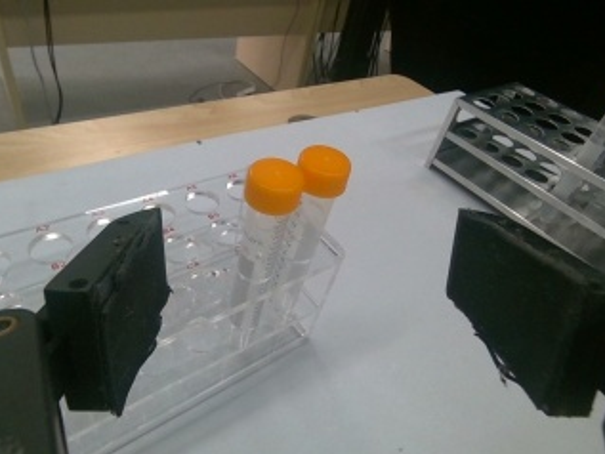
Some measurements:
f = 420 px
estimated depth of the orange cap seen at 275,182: 14.5 cm
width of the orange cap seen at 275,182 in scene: 2.0 cm
